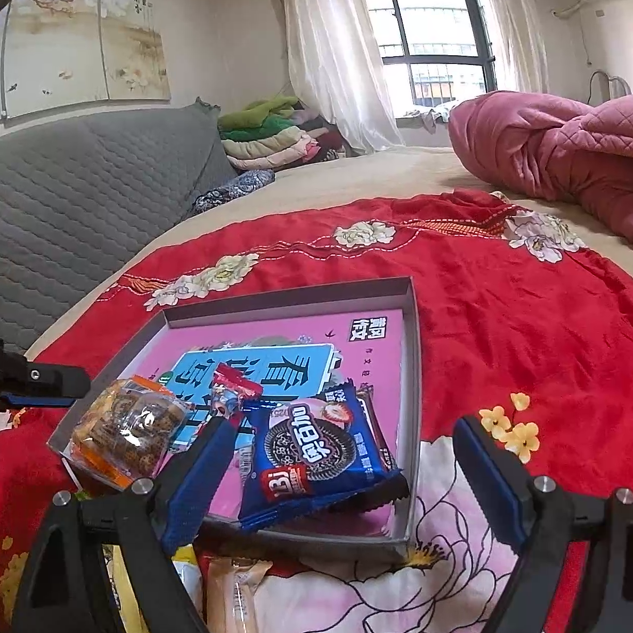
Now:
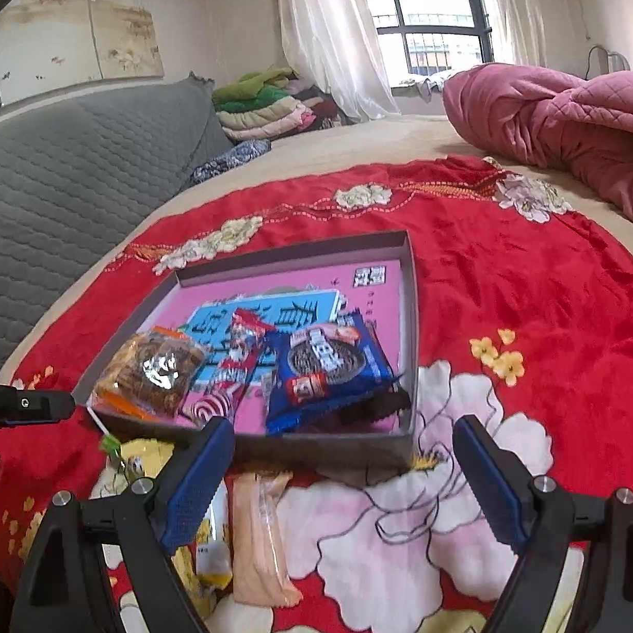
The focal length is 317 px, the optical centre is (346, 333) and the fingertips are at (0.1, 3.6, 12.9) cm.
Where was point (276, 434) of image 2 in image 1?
[249, 529]
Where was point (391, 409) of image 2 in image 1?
[386, 500]
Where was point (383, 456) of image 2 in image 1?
[374, 553]
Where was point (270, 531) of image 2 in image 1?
[244, 625]
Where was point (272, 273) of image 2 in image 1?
[263, 320]
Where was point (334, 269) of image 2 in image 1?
[329, 318]
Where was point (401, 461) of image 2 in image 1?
[395, 558]
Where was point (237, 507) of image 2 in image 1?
[212, 589]
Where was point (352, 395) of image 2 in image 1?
[339, 493]
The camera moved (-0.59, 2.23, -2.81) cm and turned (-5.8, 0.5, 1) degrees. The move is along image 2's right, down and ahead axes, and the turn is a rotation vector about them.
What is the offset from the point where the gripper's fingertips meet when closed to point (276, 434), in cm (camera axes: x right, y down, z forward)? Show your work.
Same point in image 1: (249, 529)
Lens distortion: too large to triangulate
Estimated depth ~ 14.6 cm
Right of the camera ~ -3.4 cm
Down from the camera ~ 4.9 cm
Offset = (right, down, depth) - fingertips = (-3.4, 4.9, 14.6) - (0.1, 3.6, 12.9) = (-3.5, 1.3, 1.7) cm
If I closed now, would that point be between the fingertips? maybe
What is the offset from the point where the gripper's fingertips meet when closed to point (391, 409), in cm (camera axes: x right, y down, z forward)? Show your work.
Same point in image 1: (386, 500)
Lens distortion: too large to triangulate
Estimated depth ~ 17.2 cm
Right of the camera ~ 2.5 cm
Down from the camera ~ 4.3 cm
Offset = (right, down, depth) - fingertips = (2.5, 4.3, 17.2) - (0.1, 3.6, 12.9) = (2.4, 0.7, 4.3) cm
If I closed now, would that point be between the fingertips? no
